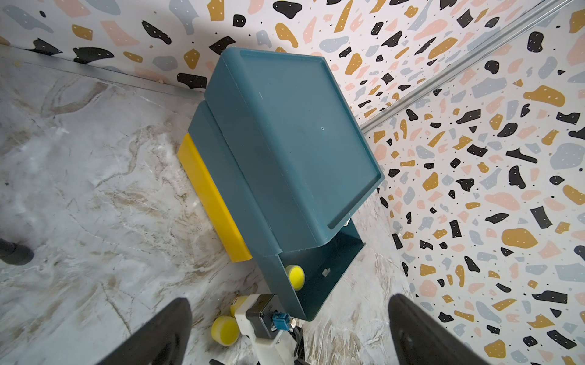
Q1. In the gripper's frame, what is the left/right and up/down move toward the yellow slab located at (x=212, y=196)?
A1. left by 11.6 cm, down by 5.8 cm

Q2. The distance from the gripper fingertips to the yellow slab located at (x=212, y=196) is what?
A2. 24.7 cm

